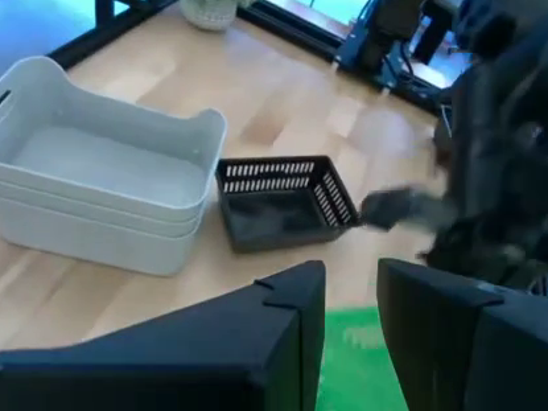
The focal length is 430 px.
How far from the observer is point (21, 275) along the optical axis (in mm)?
418

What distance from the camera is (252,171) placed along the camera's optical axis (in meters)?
0.520

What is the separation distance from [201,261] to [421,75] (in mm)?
597

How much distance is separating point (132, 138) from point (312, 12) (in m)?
0.526

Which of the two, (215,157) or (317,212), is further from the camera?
(317,212)

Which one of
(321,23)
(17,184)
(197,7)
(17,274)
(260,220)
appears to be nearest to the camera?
(17,184)

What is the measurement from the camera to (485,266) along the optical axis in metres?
0.267

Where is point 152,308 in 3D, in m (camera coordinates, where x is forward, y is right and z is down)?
(0.426, -0.118, 0.101)

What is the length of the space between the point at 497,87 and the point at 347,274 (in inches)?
11.49

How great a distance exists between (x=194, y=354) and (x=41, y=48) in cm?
204.0

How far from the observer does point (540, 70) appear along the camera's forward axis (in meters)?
0.232

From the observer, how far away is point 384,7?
0.669 meters

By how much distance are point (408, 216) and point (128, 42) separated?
57.5 cm

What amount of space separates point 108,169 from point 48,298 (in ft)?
0.491

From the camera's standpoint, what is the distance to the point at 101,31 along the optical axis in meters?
0.634

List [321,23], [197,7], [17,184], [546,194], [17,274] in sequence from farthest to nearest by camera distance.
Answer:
[321,23] > [197,7] > [17,274] > [17,184] > [546,194]

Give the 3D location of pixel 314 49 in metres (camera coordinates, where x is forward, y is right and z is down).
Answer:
(0.785, 0.077, -0.286)

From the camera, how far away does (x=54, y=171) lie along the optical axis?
473 millimetres

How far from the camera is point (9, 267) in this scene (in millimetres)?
420

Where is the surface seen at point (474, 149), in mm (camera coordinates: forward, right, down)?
(269, 131, -36)

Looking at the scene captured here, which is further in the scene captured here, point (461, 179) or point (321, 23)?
point (321, 23)

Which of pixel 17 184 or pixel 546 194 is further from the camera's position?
pixel 17 184

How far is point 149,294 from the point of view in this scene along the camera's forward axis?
435 millimetres
